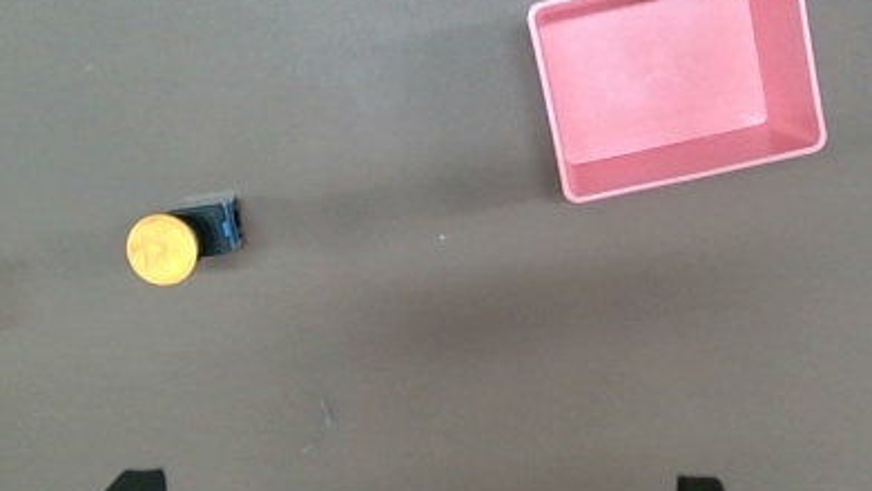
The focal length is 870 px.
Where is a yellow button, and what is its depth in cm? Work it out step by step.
Pixel: (161, 246)
Edges: (128, 249), (197, 249)
Apparent span = 197 - 128 = 69 px
Real span ≈ 3.8 cm
Depth = focal length * real span / apparent span = 870 * 3.8 / 69 = 47.9 cm
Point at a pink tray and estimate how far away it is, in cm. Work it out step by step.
Pixel: (676, 74)
Edges: (547, 103), (809, 49)
Apparent span = sqrt((809 - 547)^2 + (103 - 49)^2) = 268 px
Real span ≈ 15.2 cm
Depth = focal length * real span / apparent span = 870 * 15.2 / 268 = 49.3 cm
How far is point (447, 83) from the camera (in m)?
0.525
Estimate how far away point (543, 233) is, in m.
0.540
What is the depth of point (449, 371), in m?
0.555
